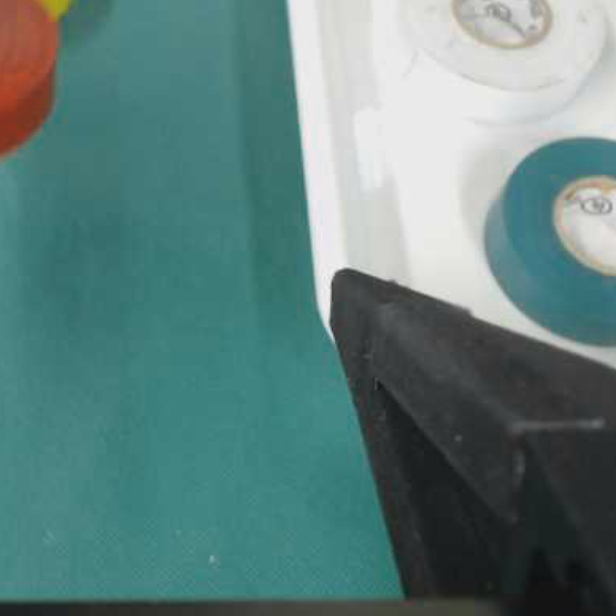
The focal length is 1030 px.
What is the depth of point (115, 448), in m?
0.31
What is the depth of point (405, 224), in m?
0.35
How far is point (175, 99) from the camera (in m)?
0.37
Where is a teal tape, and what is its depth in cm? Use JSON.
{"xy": [588, 305], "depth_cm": 32.3}
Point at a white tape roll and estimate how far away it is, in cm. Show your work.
Location: (504, 32)
Edge pixels: (399, 30), (605, 30)
Size in the image = 605 - 399 = 206 px
Actual size ≈ 7.6 cm
Depth = focal length · actual size / size in the image = 1030 · 7.6 / 206 = 38.0 cm
